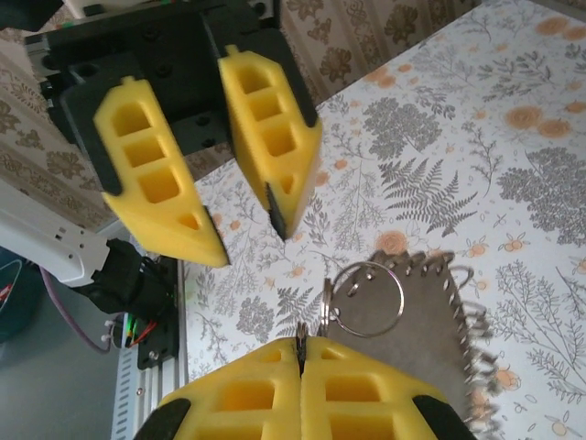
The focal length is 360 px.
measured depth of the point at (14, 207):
38.5 centimetres.
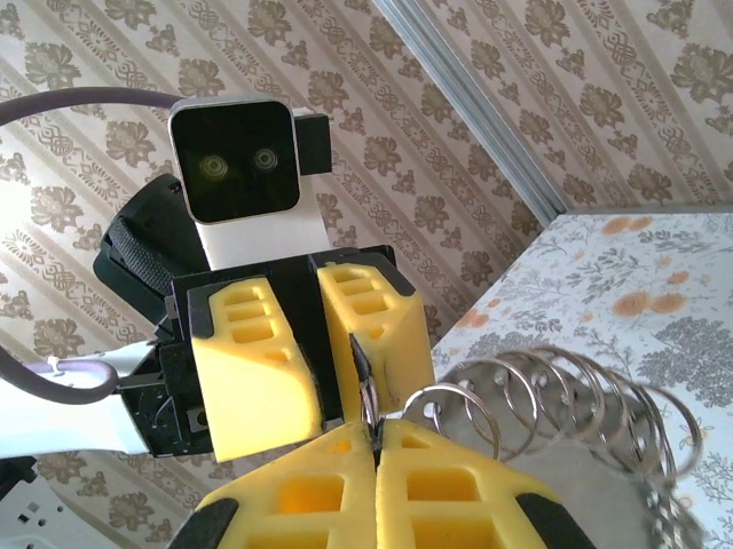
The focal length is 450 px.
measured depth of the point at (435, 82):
77.5 centimetres.
